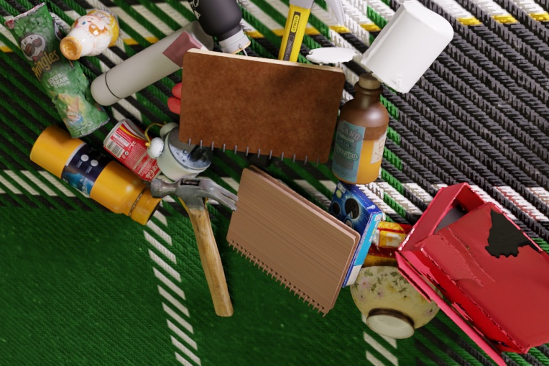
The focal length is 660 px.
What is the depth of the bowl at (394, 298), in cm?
101.6
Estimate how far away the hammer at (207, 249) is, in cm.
111.2
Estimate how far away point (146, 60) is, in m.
1.00
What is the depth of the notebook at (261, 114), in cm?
95.8
